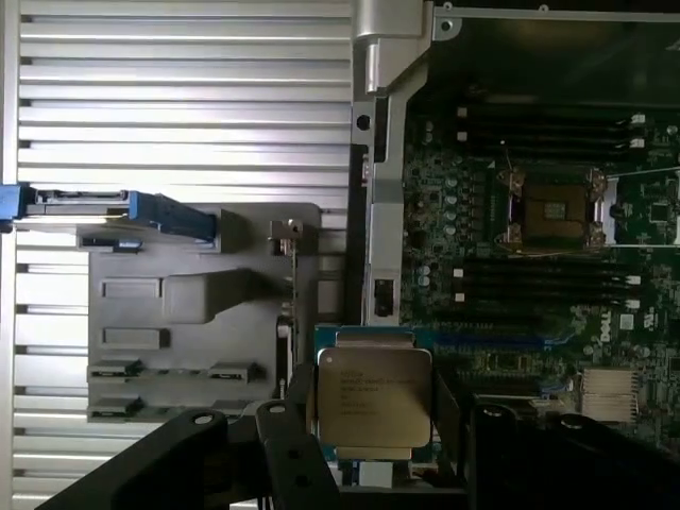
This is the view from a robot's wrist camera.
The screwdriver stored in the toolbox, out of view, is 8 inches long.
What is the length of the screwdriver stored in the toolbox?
8 inches
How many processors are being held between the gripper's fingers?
One
Give the depth of the cpu located at column 373, row 395 relative to the camera. I need it in inches.
~5.5 in
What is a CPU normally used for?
Executing a computer's instructions
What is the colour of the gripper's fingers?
The gripper's fingers are black.
Is the board located at column 599, row 323 less than 9 in from the camera?
no
What's the depth to the spot at column 337, row 204 (inches)?
~15.5 in
